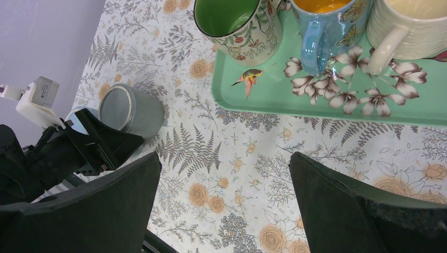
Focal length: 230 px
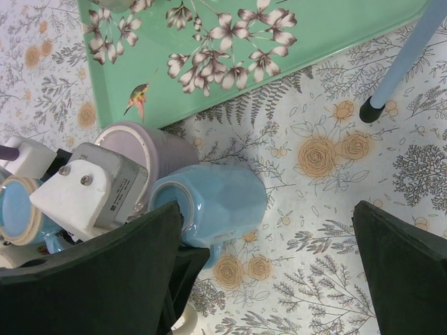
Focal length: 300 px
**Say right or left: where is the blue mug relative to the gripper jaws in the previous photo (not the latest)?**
Right

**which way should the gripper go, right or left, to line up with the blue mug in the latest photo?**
Left

